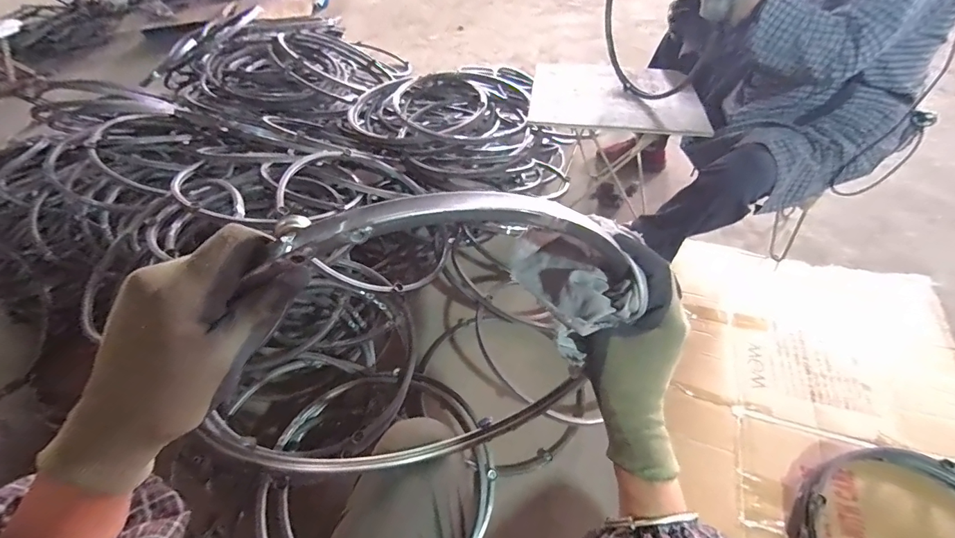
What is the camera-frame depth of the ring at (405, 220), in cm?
37.4
